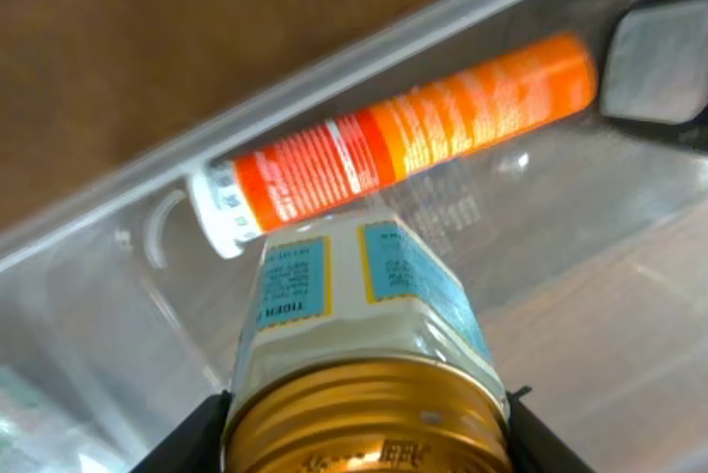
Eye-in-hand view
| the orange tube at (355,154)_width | 2.5 centimetres |
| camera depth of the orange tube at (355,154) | 17.9 centimetres |
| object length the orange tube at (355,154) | 13.9 centimetres |
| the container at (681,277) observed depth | 24.5 centimetres |
